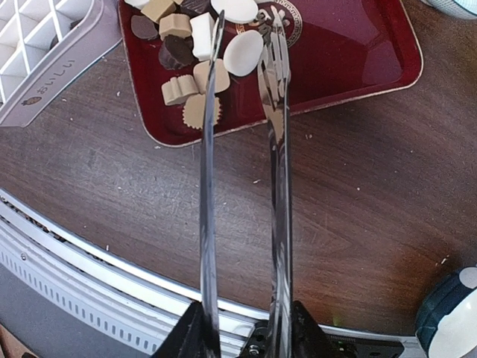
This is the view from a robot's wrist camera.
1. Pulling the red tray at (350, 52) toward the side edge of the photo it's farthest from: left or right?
left
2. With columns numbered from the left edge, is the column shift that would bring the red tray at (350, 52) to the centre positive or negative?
negative
